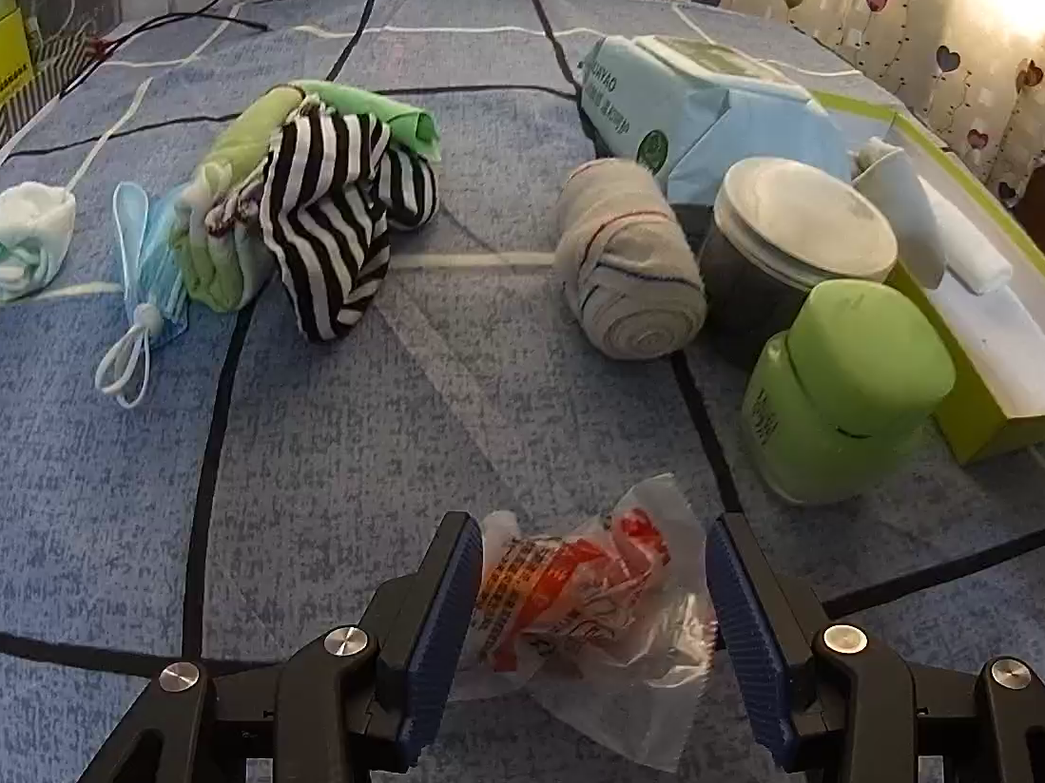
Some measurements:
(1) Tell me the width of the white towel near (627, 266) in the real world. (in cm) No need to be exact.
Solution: around 5cm
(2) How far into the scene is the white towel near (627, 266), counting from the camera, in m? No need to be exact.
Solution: around 0.18m
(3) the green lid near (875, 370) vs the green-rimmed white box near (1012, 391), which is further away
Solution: the green-rimmed white box
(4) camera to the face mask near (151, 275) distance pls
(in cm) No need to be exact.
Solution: around 17cm
